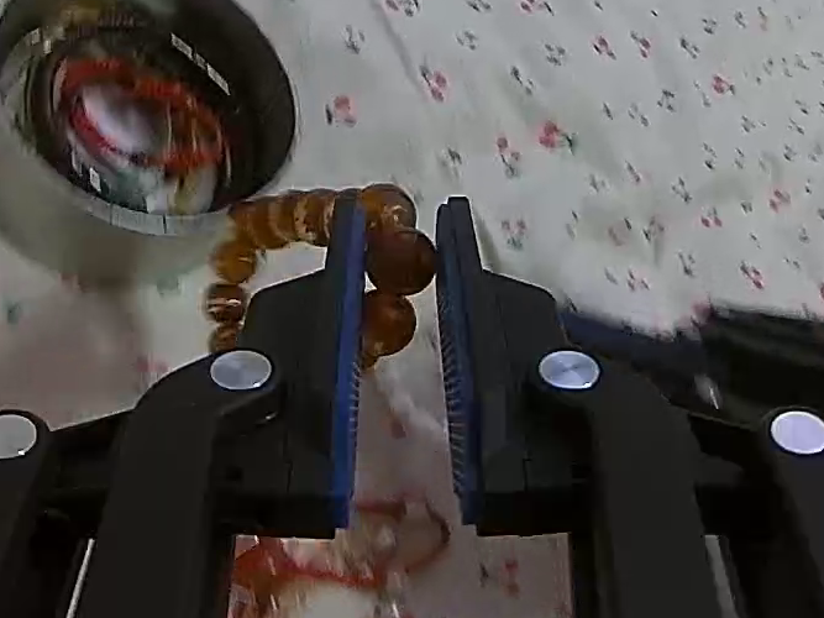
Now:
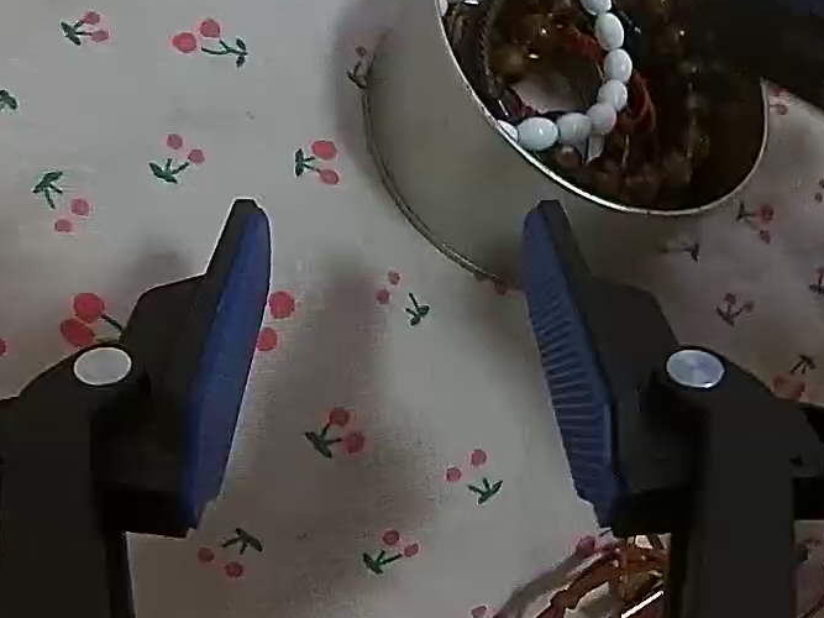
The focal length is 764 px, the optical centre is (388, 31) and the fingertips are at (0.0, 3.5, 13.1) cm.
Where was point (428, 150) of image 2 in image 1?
[9, 178]
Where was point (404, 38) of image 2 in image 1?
out of view
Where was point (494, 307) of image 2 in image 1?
[78, 302]
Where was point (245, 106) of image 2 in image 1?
out of view
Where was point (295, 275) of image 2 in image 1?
out of view
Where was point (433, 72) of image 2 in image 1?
out of view
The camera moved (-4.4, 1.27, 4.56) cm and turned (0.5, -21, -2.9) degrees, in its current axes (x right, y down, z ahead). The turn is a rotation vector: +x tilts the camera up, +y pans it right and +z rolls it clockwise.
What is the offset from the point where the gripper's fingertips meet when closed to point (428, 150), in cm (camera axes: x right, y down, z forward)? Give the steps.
In image 1: (9, 178)
Lens distortion: too large to triangulate
Depth by eye ≈ 17.2 cm
Right of the camera = (x − centre x) × depth / focal length = (428 − 388) × 17.2 / 764 = 0.9 cm
Down from the camera = (y − centre y) × depth / focal length = (150 − 31) × 17.2 / 764 = 2.7 cm
From the fingertips = (right, down, depth) − fingertips = (0.9, 2.7, 17.2) − (0.0, 3.5, 13.1) = (0.9, -0.8, 4.1) cm
Between the fingers? no
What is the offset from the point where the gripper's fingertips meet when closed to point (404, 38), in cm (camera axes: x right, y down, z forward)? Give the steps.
In image 1: out of view, so can't triangulate
Depth by eye ≈ 18.2 cm
Right of the camera = (x − centre x) × depth / focal length = (404 − 388) × 18.2 / 764 = 0.4 cm
Down from the camera = (y − centre y) × depth / focal length = (38 − 31) × 18.2 / 764 = 0.2 cm
From the fingertips = (right, down, depth) − fingertips = (0.4, 0.2, 18.2) − (0.0, 3.5, 13.1) = (0.4, -3.3, 5.1) cm
Between the fingers? no
